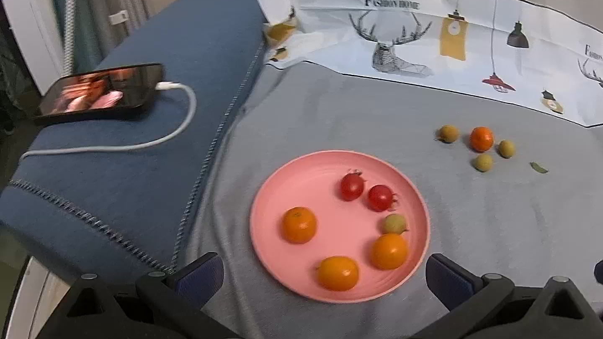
the pink plate physical width: 0.200 m
nearer item, the grey cloth at pixel (x=529, y=226) vs the small yellow fruit at pixel (x=482, y=162): the grey cloth
foreground pick, the black phone vs the pink plate: the black phone
